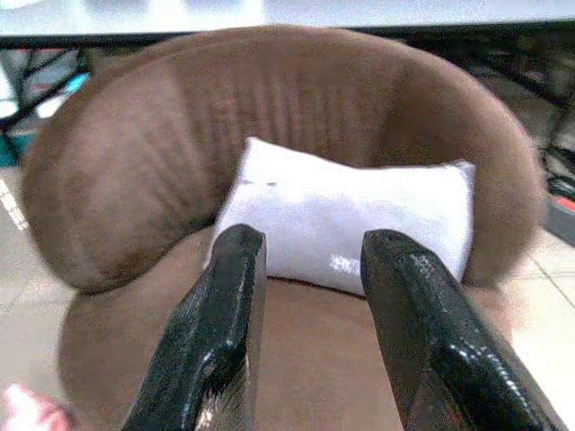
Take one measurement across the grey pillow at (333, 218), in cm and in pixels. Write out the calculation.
Real size ~ 38.6 cm
Endpoints: (223, 206), (471, 235)
Size in pixels = sqrt((471 - 223)**2 + (235 - 206)**2) = 250 px
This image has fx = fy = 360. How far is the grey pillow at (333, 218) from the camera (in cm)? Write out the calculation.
Distance = focal length * real size / size in pixels = 360 * 38.6 / 250 = 55.6 cm
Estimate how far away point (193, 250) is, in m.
0.697
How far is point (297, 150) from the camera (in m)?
0.722
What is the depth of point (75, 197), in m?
0.548
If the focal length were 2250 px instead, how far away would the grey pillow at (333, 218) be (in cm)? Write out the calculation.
Distance = focal length * real size / size in pixels = 2250 * 38.6 / 250 = 347.4 cm
